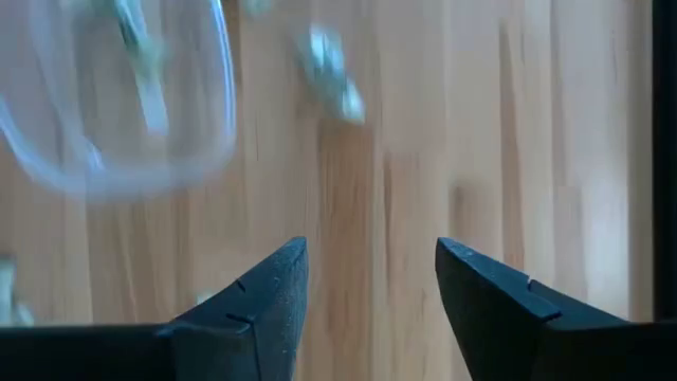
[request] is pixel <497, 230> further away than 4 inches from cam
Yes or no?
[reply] Yes.
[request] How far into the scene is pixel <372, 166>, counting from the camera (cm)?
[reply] Around 22.6 centimetres.
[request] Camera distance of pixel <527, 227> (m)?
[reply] Looks like 0.253 metres.
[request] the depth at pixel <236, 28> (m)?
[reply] Pixel <236, 28> sits about 0.204 metres away.
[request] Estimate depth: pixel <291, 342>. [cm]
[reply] Pixel <291, 342> sits about 8.5 centimetres away.
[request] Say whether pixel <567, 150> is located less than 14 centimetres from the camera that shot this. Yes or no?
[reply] No.
